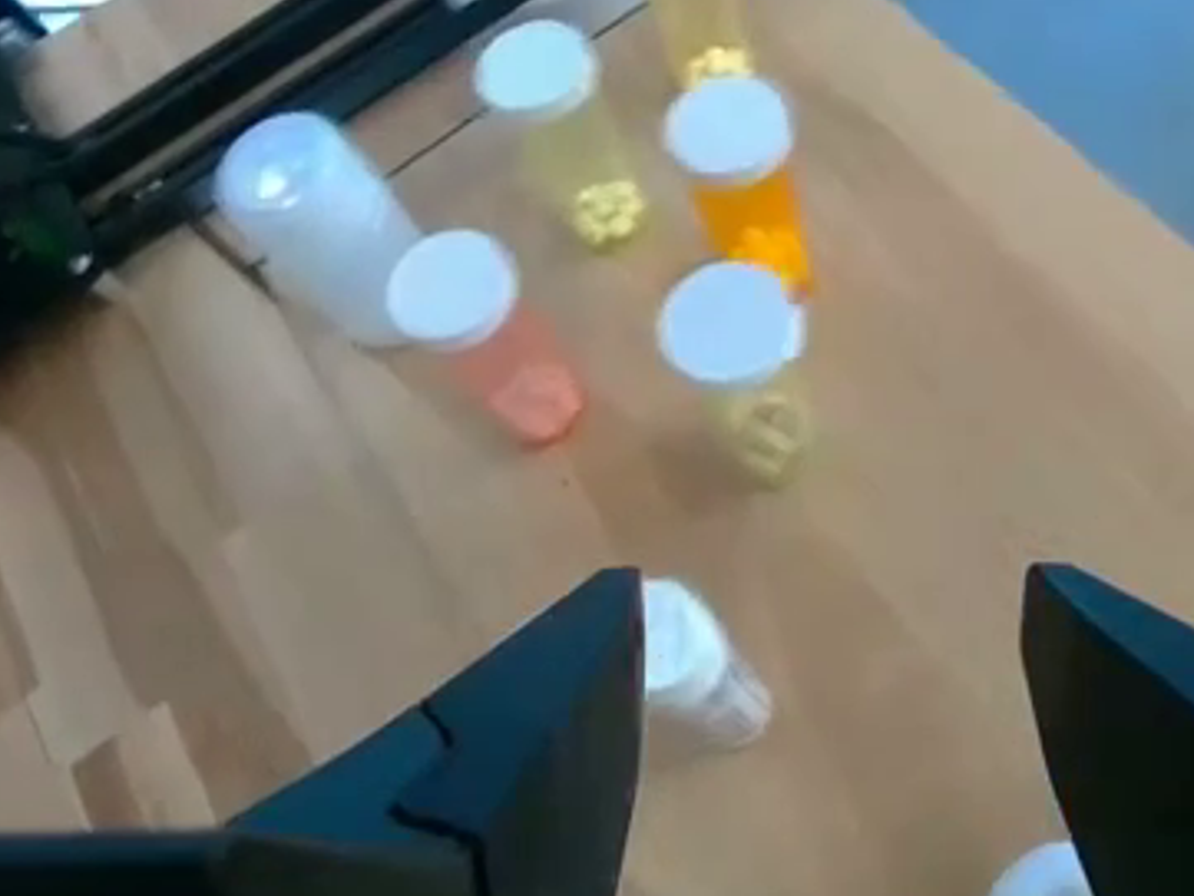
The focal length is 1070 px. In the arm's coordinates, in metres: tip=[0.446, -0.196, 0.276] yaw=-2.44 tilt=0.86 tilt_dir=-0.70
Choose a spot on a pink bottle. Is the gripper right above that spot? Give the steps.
Pink bottle: at (458, 312)
Where the gripper would land: (919, 805)
Offset right in the image ≈ -0.084 m
Offset up in the image ≈ 0.089 m
Image right, in the arm's axes = (cos(yaw), sin(yaw)) = (cos(-2.44), sin(-2.44)) = (-0.764, -0.645)
Image up, in the arm's axes = (-sin(yaw), cos(yaw)) = (0.645, -0.764)
Move = offset right × image right + offset up × image up = -0.084 × (-0.764, -0.645) + 0.089 × (0.645, -0.764) = (0.122, -0.014) m
Target = tip + move = (0.446, -0.196) + (0.122, -0.014) = (0.568, -0.210) m
Distance to move = √(0.122² + (-0.014)²) = 0.123 m
Lined up (within 0.02 m)? 0.123 ≥ 0.02, so no
